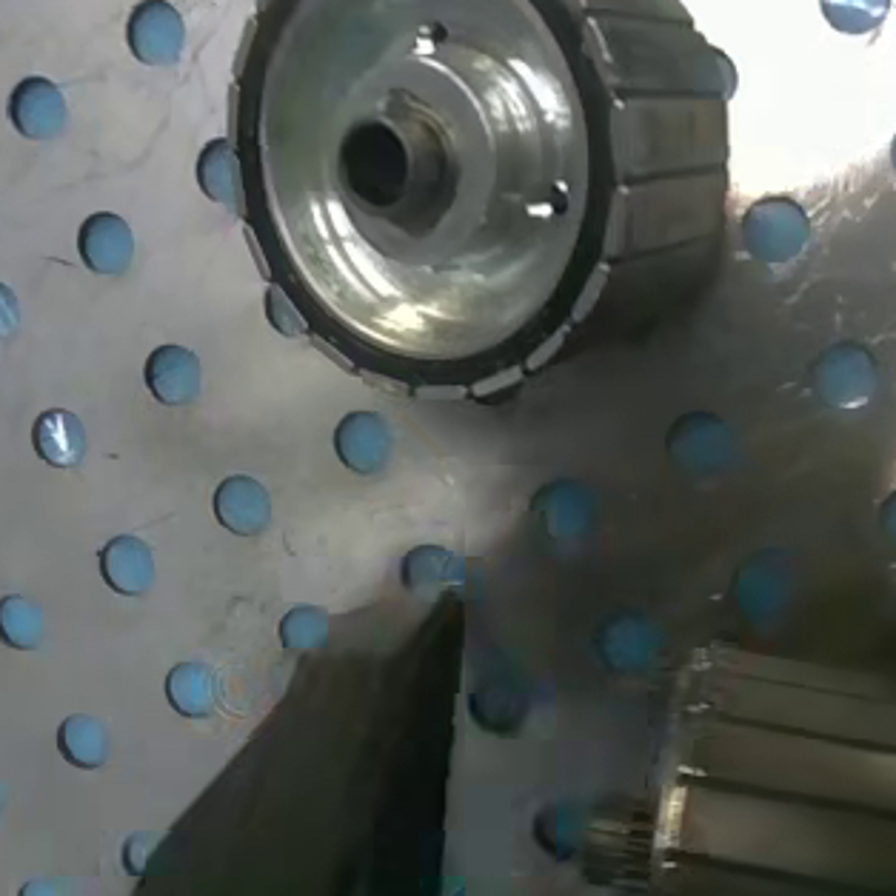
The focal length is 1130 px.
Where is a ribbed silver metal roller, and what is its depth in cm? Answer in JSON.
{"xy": [483, 109], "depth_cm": 8.0}
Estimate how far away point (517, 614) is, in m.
0.114
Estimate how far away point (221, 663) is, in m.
0.124
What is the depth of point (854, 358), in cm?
10.4
